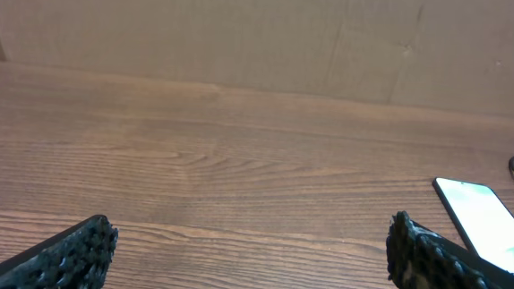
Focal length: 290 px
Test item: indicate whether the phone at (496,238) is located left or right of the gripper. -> right
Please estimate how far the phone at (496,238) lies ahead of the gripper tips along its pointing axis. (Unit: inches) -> 6.4 inches
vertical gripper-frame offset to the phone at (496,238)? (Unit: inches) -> 7.0 inches down
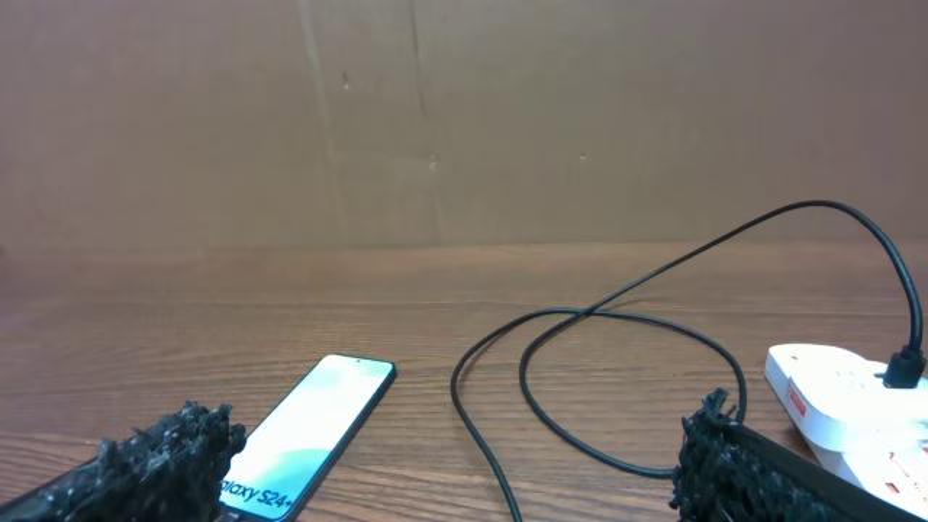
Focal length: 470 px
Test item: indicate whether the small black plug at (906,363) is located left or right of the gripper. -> right
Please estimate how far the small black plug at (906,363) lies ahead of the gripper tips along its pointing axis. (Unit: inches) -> 5.5 inches
